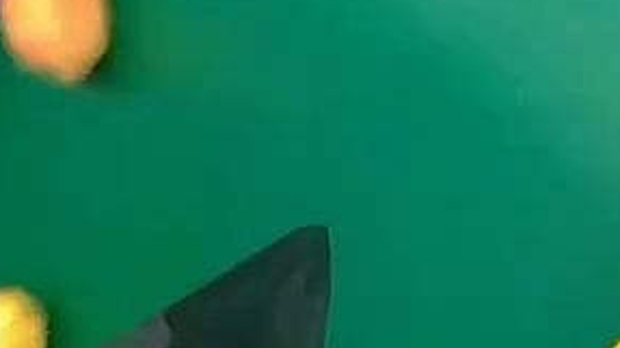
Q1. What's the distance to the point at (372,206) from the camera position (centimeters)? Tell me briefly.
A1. Roughly 31.6 cm from the viewpoint.

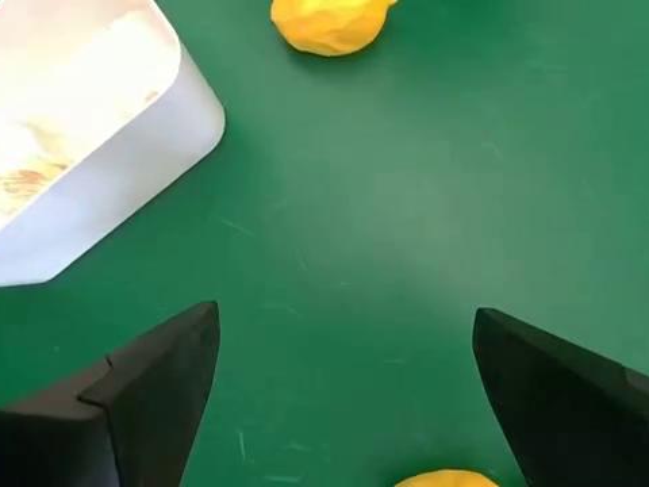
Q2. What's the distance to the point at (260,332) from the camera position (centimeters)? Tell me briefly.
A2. Roughly 25.9 cm from the viewpoint.

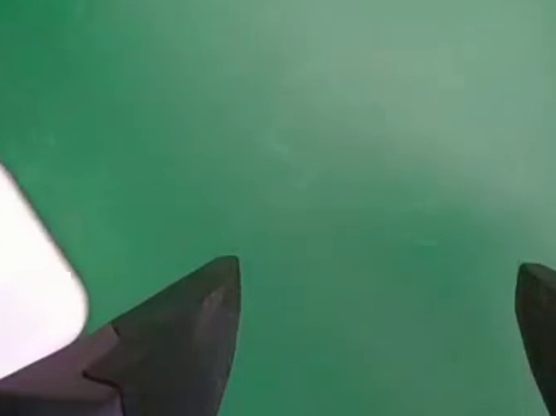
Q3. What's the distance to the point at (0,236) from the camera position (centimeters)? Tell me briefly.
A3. Roughly 27.2 cm from the viewpoint.

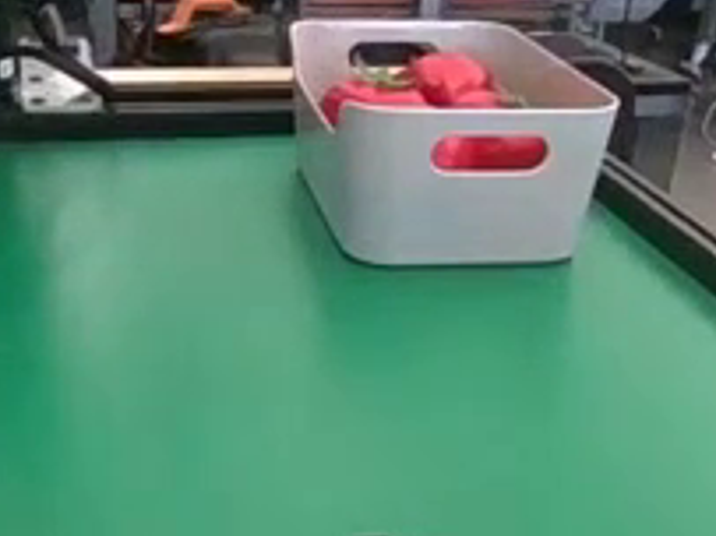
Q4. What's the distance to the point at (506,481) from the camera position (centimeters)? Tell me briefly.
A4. Roughly 40.6 cm from the viewpoint.

